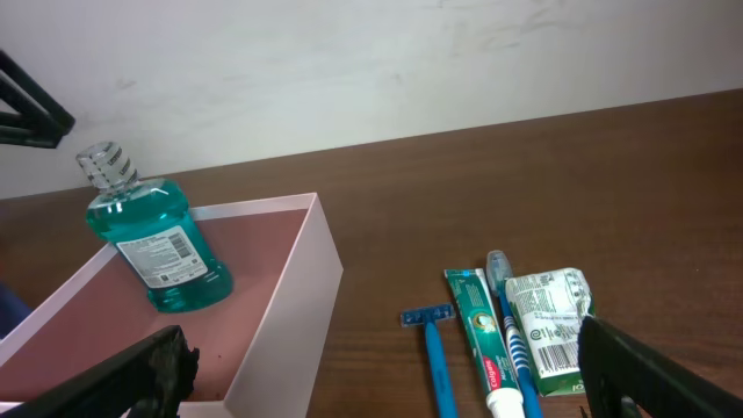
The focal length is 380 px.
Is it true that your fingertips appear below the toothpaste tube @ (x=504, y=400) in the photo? no
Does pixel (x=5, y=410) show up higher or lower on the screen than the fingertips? lower
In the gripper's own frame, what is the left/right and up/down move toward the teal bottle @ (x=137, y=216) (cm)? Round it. 18 cm to the left, 6 cm down
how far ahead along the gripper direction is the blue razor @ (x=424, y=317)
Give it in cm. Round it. ~16 cm
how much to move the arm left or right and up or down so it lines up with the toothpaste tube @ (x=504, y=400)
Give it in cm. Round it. 8 cm to the right, 12 cm down
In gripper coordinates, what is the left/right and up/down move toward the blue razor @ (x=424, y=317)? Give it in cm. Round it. 4 cm to the right, 13 cm down
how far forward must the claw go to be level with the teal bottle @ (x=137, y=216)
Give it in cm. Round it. ~19 cm
